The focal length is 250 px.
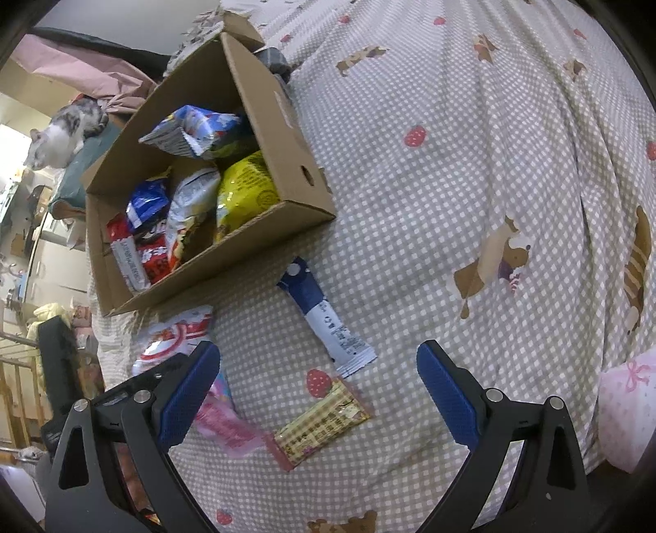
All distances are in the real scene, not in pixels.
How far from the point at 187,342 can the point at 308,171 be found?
17.8 centimetres

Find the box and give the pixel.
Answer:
(230, 254)

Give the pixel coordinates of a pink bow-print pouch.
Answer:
[627,410]

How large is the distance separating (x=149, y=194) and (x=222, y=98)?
13.8cm

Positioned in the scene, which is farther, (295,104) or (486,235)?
(295,104)

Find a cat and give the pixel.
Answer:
[61,135]

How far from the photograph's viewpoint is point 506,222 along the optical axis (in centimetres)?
12.8

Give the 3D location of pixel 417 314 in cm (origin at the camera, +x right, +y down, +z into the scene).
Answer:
(6.4, 2.7, 15.1)

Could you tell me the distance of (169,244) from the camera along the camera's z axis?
0.663ft

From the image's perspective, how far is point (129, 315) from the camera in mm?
329

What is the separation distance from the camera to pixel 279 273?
206 millimetres

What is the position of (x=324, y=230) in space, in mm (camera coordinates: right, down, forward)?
(6, -33, 196)

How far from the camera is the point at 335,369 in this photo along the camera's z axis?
0.170m

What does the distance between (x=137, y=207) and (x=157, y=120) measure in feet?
0.329

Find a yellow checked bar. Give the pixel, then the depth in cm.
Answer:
[320, 422], 15.9 cm

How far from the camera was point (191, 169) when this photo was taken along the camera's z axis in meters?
0.267

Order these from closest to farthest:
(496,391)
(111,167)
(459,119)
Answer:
(496,391), (459,119), (111,167)

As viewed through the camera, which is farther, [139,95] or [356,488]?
[139,95]

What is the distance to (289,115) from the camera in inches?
7.86

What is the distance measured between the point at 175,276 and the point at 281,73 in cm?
26.9

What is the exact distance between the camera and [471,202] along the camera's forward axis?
0.472 ft
